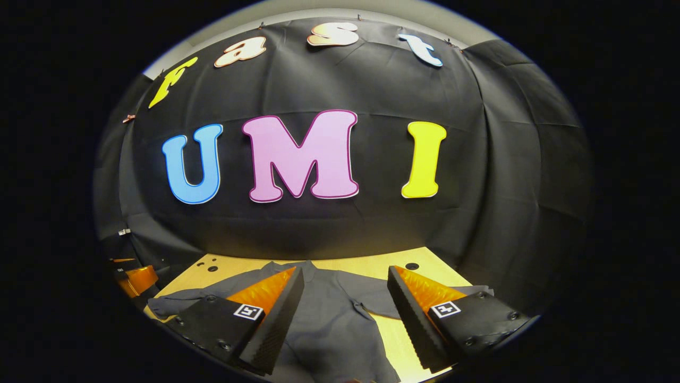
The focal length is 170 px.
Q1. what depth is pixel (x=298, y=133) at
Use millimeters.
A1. Maybe 487 mm.

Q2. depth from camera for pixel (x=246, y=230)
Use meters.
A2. Approximately 0.579 m.

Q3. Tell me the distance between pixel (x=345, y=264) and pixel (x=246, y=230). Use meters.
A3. The distance is about 0.425 m.

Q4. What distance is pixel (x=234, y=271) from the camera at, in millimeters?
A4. 553 mm, roughly.

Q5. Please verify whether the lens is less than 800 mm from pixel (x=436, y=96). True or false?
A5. true

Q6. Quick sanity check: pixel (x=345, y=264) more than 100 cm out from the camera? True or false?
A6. false

